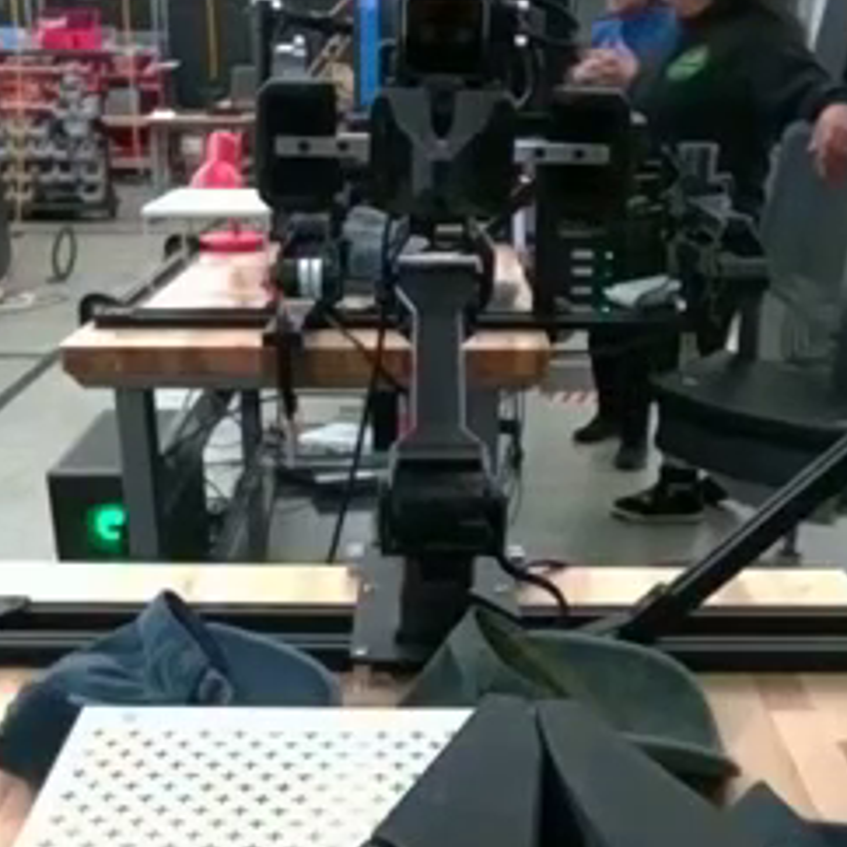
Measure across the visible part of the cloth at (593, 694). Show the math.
Physical span ≈ 18.7 cm
Opposite edges: (438, 652), (715, 728)
Span in pixels = sqrt((715 - 438)^2 + (728 - 652)^2) = 287 px
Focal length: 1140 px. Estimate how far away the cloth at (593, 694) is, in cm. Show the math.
Depth = focal length * physical span / span in pixels = 1140 * 18.7 / 287 = 74.3 cm
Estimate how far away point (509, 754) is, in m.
0.091
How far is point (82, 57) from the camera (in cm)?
540.1
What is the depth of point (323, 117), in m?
0.580
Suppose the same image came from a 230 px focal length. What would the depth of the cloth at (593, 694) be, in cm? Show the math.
Depth = focal length * physical span / span in pixels = 230 * 18.7 / 287 = 15.0 cm
